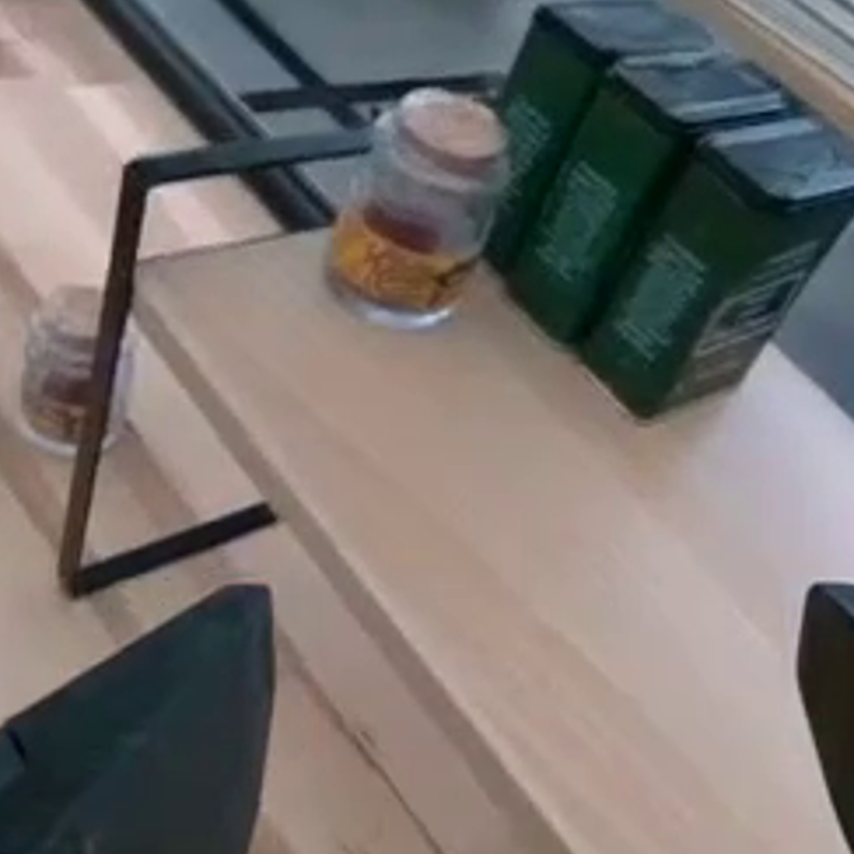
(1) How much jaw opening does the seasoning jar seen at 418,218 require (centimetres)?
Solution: 3.6
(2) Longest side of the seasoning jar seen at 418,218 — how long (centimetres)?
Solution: 6.6
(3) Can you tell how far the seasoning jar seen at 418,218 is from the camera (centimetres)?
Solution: 30.8
